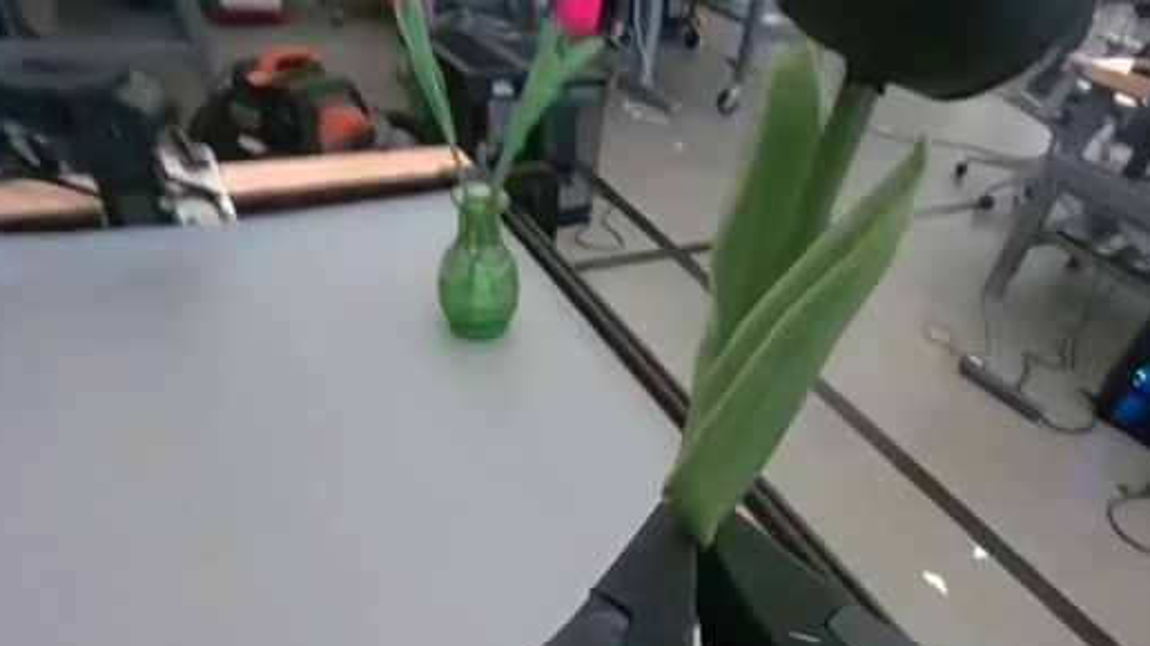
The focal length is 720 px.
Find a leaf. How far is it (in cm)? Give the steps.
Position in the image: (765, 370)
Edge pixels: (757, 310), (827, 353)
Size in pixels = sqrt((827 - 757)^2 + (353 - 310)^2) = 82 px
True size: about 1.1 cm
Depth = focal length * true size / size in pixels = 720 * 1.1 / 82 = 9.7 cm
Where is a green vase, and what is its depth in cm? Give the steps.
Position in the image: (478, 266)
Edge pixels: (479, 183), (479, 337)
Size in pixels = 337 - 183 = 154 px
True size: about 13.7 cm
Depth = focal length * true size / size in pixels = 720 * 13.7 / 154 = 64.1 cm
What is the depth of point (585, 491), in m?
0.556
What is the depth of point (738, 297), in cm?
10.7
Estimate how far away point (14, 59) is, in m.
2.138
